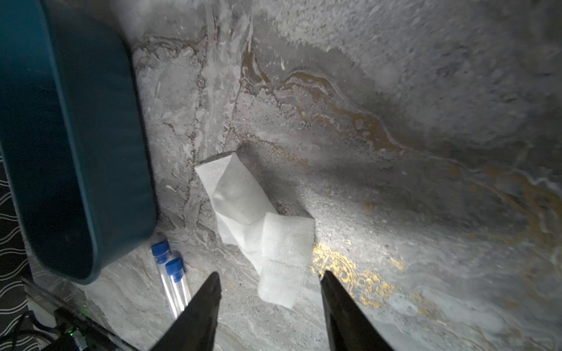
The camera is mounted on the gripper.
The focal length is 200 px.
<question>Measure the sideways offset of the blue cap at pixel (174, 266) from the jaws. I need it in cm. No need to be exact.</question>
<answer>left: 11</answer>
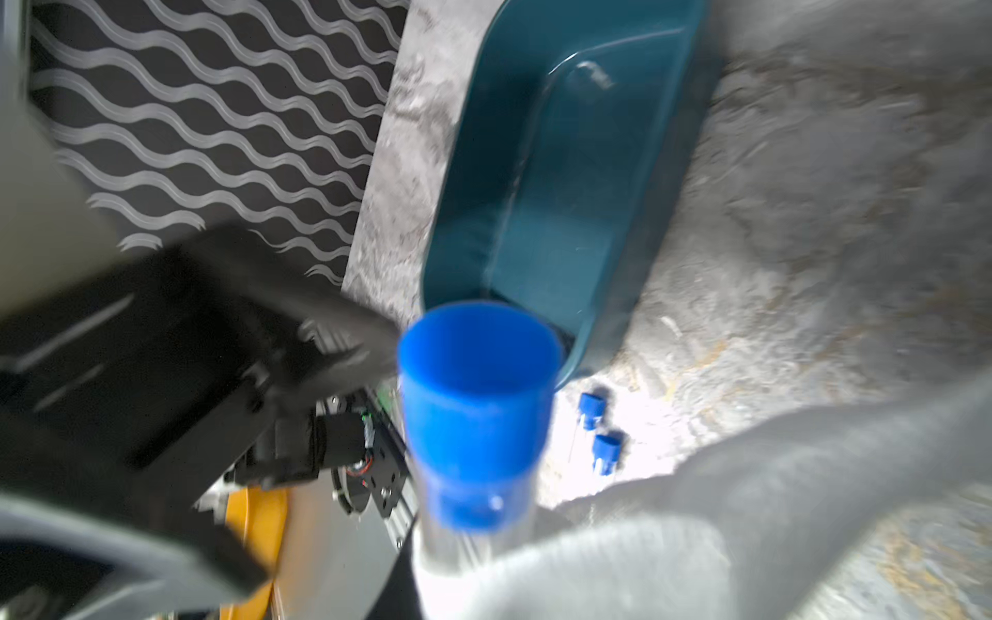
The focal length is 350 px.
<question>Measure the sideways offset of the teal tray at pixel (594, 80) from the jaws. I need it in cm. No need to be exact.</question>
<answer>right: 8</answer>
